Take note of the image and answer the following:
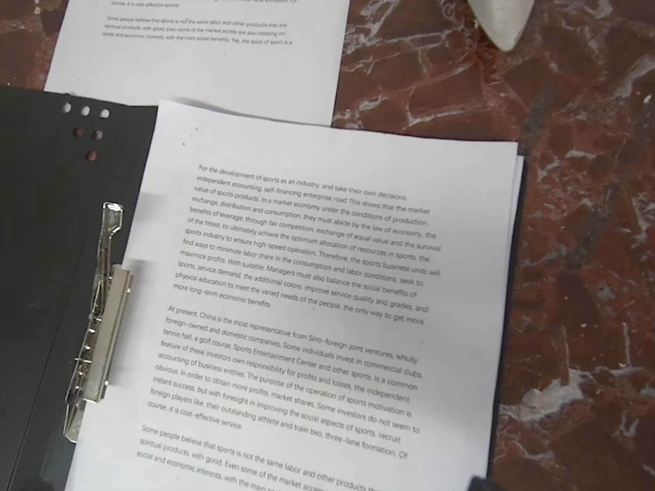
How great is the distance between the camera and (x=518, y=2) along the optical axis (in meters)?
0.268

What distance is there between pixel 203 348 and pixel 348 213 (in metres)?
0.111

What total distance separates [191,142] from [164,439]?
167 mm

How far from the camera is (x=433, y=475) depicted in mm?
214

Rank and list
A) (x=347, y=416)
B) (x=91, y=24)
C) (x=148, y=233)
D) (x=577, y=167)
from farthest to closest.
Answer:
(x=91, y=24) → (x=577, y=167) → (x=148, y=233) → (x=347, y=416)

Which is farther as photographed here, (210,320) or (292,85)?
(292,85)

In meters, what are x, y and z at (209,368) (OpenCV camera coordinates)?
(-0.068, 0.065, 0.225)

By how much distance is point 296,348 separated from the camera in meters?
0.228

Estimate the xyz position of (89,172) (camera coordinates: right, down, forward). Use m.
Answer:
(-0.161, -0.046, 0.259)

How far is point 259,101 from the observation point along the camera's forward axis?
0.272 metres

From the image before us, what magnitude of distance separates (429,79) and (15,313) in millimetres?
295

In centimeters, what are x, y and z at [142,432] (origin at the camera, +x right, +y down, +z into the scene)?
(-10.4, 9.8, 21.5)

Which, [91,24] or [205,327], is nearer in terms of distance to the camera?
[205,327]

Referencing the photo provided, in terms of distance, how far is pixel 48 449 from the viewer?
0.213 m

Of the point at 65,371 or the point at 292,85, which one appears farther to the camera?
the point at 292,85

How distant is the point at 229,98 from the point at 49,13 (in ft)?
0.555

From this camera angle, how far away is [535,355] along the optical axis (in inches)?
9.23

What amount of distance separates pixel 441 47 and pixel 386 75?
0.038 m

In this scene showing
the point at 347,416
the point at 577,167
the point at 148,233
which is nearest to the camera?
the point at 347,416

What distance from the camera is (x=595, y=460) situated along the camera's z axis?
22.2cm

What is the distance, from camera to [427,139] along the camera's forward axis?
26.6 cm

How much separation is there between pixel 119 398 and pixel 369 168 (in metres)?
0.191

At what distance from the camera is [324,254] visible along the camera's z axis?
241mm
